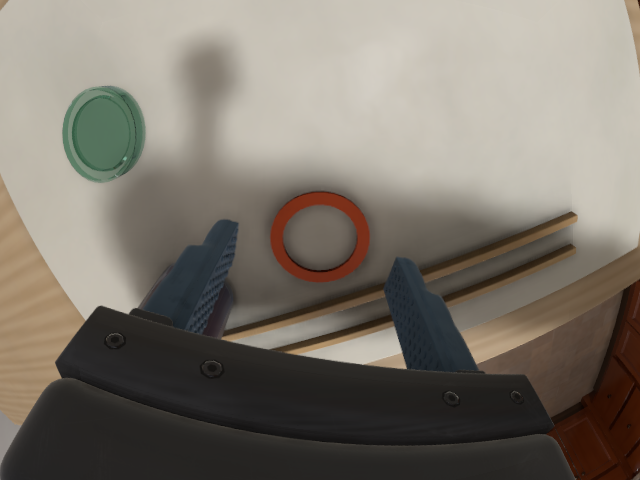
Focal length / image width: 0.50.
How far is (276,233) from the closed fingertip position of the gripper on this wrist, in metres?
0.043

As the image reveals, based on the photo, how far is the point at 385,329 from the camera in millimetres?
224

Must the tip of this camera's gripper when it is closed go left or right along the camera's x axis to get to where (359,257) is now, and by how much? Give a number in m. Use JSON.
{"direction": "right", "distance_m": 0.026}

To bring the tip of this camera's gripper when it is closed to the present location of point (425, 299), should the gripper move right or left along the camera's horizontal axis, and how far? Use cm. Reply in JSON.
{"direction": "right", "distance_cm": 4.4}

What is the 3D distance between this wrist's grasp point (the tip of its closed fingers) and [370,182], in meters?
0.057

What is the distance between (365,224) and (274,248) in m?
0.056

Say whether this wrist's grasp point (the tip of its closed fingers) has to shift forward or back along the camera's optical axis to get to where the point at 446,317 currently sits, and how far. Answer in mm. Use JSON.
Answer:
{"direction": "back", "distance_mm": 40}

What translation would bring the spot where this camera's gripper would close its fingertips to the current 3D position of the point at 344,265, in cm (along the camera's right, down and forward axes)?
(1.7, 0.7, 4.4)

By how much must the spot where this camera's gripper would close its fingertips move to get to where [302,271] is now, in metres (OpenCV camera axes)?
(-0.008, 0.011, 0.046)

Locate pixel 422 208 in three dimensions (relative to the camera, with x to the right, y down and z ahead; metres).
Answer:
(0.061, -0.019, 0.184)

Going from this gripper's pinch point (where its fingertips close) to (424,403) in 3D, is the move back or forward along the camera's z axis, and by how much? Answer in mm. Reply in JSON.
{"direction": "back", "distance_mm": 94}

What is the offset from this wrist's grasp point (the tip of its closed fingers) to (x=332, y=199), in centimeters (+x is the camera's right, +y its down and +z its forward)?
(0.9, -3.1, 2.6)

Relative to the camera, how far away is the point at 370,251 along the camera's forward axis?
7.73 inches

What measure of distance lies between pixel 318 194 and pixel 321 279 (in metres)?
0.055

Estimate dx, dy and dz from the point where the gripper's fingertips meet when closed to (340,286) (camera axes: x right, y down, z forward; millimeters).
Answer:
(16, 22, 55)

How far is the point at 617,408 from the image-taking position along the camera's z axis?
1301 millimetres

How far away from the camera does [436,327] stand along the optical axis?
0.105 meters

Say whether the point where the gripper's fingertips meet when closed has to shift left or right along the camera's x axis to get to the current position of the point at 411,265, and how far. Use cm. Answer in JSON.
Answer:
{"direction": "right", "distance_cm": 4.5}

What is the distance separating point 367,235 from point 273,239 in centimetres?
5.5

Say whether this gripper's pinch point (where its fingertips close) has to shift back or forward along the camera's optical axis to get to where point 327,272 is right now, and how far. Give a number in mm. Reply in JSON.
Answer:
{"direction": "forward", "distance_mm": 46}
